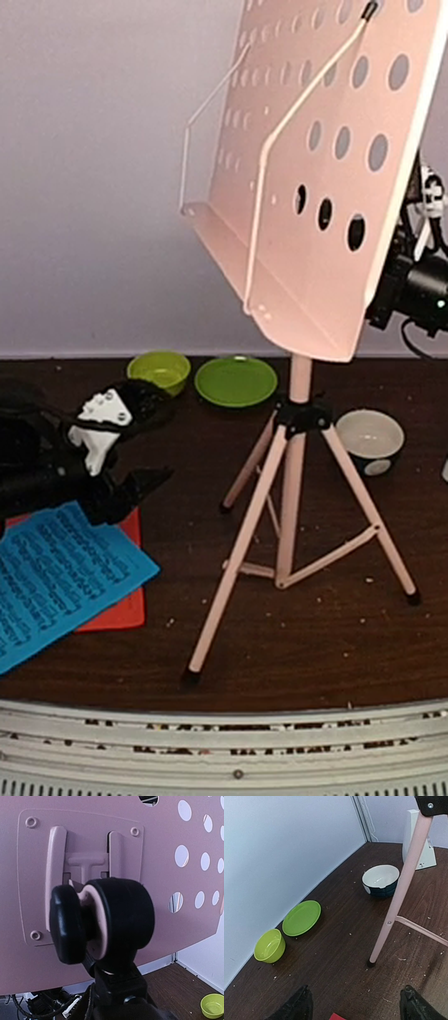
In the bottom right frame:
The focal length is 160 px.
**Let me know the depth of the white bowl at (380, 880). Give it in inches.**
Roughly 18.8 inches.

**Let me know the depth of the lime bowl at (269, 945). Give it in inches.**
Roughly 18.8 inches.

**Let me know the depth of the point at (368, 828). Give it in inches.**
Roughly 30.7 inches.

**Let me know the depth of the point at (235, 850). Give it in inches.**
Roughly 16.9 inches.

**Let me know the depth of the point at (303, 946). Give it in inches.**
Roughly 17.5 inches.

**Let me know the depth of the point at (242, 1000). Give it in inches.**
Roughly 15.1 inches.

